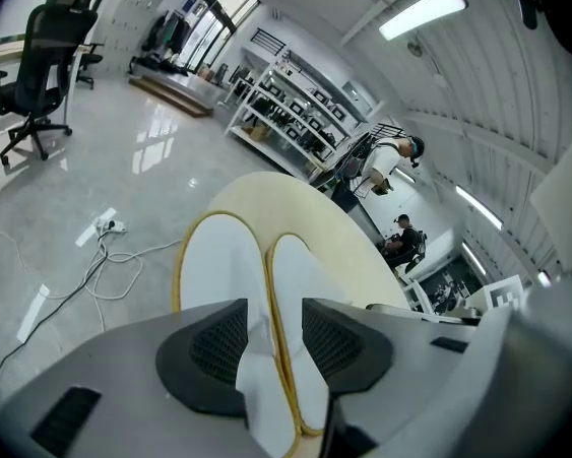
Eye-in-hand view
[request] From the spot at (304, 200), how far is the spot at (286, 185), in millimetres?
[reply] 80 millimetres
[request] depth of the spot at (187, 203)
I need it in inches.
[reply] 44.9 inches
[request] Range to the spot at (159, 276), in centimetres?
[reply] 70.2 centimetres
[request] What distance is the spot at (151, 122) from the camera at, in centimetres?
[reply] 131.8 centimetres
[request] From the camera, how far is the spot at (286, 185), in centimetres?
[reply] 47.4 centimetres
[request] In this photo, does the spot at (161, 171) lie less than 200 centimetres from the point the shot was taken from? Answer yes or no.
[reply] yes
